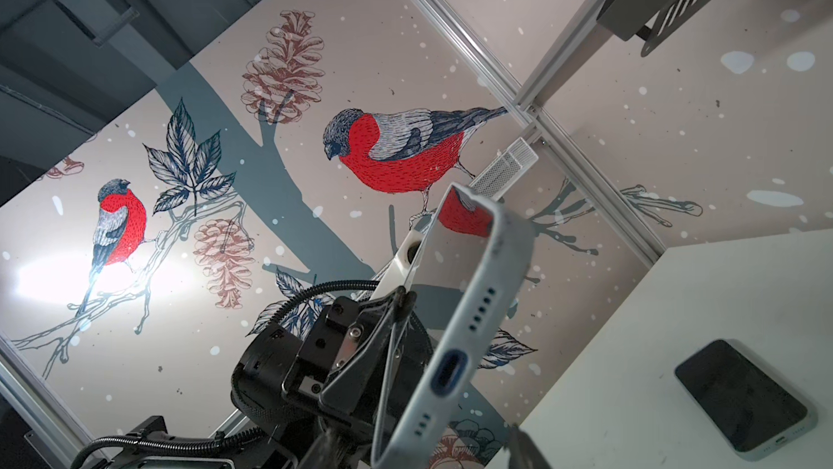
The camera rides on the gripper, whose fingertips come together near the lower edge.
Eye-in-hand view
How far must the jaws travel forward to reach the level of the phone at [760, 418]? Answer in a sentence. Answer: The remaining forward travel before the fingers are even with the phone at [760, 418] is 7.6 in.
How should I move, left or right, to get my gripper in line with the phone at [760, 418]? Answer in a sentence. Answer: Aligning the TCP with the phone at [760, 418] requires a shift to the right.
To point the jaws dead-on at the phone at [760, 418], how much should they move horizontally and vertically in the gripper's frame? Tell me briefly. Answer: You'd move 12.9 in to the right and 8.8 in down.
